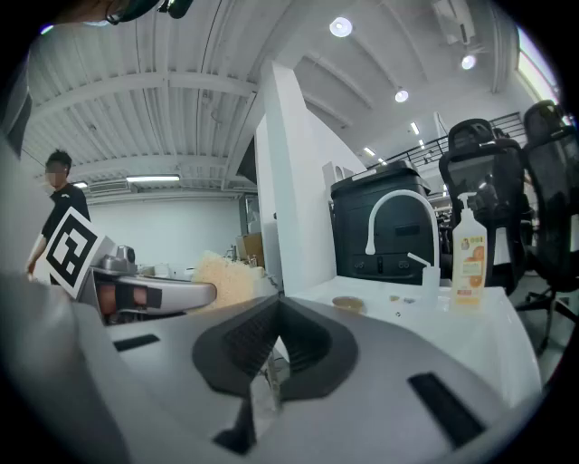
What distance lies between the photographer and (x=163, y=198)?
2.933 m

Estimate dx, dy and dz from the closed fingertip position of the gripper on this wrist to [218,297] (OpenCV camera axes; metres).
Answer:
(-0.076, 0.031, 0.047)

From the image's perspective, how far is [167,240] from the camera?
293.1cm

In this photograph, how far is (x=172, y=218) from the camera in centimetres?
305.7

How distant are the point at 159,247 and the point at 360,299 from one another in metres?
4.243

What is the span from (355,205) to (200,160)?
2897 mm

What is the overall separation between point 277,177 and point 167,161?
8.706 ft

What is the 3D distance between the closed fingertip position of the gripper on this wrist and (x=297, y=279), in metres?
0.611

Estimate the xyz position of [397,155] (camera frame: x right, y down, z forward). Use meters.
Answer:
(4.562, -3.032, 4.153)

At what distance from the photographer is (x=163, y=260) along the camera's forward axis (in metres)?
2.812

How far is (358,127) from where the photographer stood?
4255mm

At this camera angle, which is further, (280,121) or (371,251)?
(280,121)

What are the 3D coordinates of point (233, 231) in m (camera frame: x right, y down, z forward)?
(-1.351, 0.018, 3.560)

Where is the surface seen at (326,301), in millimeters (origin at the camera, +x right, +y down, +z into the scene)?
(177, 297, 527)

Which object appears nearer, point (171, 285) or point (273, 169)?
point (171, 285)

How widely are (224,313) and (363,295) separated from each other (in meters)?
0.570

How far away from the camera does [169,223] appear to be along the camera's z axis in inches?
118.64

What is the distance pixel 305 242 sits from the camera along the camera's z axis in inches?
25.52

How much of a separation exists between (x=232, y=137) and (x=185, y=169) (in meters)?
1.398

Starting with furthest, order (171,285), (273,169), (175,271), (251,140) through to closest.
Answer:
(175,271) → (251,140) → (273,169) → (171,285)

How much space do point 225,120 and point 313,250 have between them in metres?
2.268

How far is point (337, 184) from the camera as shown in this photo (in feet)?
2.390

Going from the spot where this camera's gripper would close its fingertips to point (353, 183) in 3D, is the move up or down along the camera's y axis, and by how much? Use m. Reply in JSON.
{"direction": "up", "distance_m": 0.305}

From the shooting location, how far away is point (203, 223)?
10.997 ft

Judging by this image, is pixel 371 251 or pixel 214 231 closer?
pixel 371 251

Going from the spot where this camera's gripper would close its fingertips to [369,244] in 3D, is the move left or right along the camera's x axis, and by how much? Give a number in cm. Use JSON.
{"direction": "right", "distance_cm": 26.9}

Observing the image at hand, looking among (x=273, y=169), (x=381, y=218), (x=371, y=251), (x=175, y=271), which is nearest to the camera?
(x=371, y=251)
